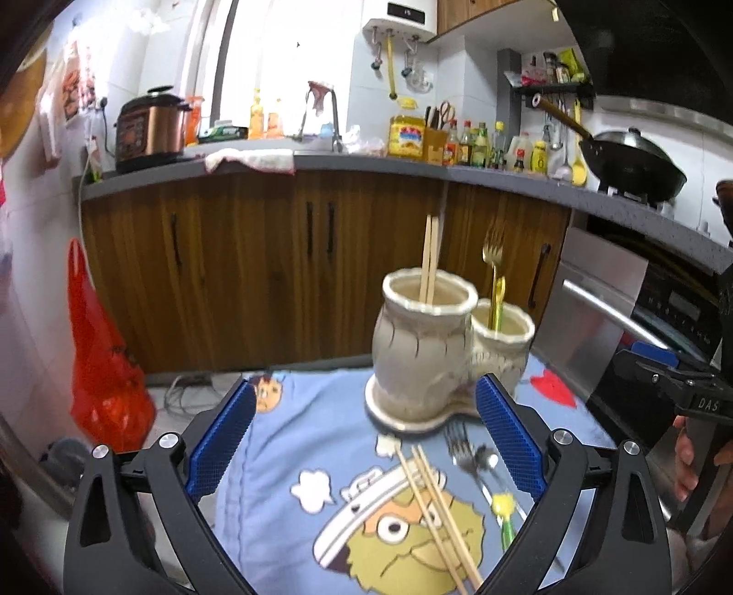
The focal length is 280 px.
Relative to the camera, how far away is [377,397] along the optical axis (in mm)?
294

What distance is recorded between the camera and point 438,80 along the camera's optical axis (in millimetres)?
1105

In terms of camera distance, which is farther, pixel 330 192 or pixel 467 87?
pixel 467 87

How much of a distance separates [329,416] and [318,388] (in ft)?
0.137

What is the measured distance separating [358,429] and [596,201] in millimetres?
523

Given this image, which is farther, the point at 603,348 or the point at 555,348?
the point at 555,348

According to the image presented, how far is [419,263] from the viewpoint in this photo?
3.129 ft

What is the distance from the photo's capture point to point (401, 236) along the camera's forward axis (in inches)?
34.89

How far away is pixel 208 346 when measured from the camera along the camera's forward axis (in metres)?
0.836

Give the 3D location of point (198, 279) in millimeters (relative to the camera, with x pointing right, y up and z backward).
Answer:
(-499, 69, -732)

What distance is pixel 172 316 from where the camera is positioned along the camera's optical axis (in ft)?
2.451

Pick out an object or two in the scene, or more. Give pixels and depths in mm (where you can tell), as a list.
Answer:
- rice cooker (152, 127)
- gold fork (495, 271)
- wok (631, 161)
- cream double-pot ceramic holder (421, 347): 222 mm
- blue cartoon cloth (293, 439): 253 mm
- red plastic bag (101, 366)

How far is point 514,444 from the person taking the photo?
0.073 metres

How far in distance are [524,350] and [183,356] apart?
3.234 ft

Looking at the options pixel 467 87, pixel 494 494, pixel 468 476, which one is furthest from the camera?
pixel 467 87

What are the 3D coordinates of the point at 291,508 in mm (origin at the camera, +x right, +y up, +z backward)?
(-64, -176, -188)

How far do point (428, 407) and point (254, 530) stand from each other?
0.645 ft

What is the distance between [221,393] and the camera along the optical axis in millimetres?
894
